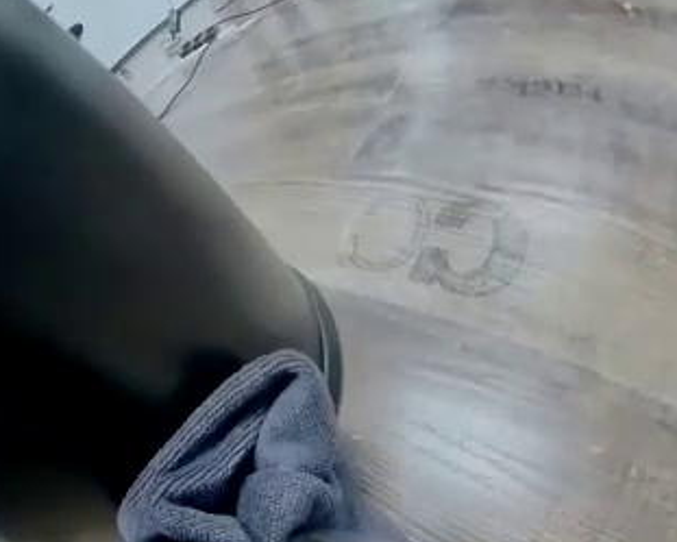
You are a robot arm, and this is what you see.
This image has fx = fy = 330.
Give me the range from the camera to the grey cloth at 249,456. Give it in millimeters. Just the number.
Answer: 90
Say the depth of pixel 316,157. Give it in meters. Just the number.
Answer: 0.307
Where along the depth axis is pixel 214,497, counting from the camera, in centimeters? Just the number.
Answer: 7.8
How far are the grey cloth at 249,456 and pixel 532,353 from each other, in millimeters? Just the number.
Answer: 138
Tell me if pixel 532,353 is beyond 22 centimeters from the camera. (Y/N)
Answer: N
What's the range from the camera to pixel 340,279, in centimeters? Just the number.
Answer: 21.8
